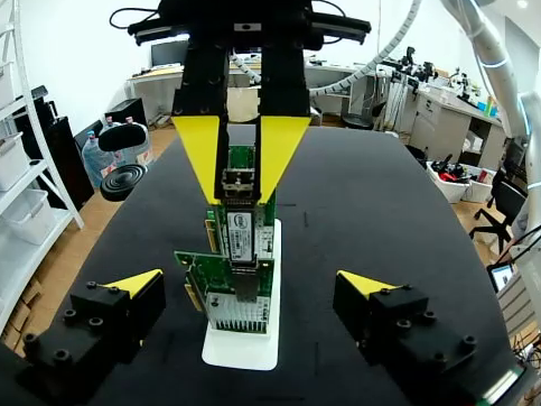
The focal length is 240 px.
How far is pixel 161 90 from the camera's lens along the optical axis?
271.0 centimetres

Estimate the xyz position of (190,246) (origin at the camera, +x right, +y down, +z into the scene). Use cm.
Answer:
(-11.7, 6.6, 33.4)

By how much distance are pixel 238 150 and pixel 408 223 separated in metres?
0.327

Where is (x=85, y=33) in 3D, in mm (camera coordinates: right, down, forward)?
(-1744, -1623, 1276)

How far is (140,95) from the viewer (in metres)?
2.396

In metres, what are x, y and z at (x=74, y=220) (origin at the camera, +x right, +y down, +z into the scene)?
(-1.466, 0.161, 1.324)

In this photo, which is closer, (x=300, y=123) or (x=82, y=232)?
(x=300, y=123)

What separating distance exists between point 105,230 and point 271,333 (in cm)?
32.3

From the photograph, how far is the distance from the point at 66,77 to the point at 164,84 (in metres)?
1.536

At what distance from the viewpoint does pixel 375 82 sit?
213.2cm

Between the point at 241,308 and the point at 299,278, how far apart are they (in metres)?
0.138

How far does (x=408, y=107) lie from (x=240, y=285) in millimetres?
2455

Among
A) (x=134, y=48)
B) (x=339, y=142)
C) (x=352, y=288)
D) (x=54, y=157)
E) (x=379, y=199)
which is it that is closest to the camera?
(x=352, y=288)

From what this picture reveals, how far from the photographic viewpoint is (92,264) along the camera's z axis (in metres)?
0.283

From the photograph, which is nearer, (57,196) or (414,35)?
(57,196)

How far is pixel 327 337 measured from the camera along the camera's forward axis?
23.6 cm

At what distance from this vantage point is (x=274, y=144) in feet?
0.334

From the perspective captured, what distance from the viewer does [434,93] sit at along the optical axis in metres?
1.495

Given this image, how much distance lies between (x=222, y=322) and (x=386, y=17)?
3.427 m

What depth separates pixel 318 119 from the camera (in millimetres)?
2303

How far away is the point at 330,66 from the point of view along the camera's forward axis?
2.097 m

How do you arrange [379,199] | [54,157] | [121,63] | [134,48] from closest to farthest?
[379,199]
[54,157]
[121,63]
[134,48]

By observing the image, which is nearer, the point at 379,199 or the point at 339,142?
the point at 379,199
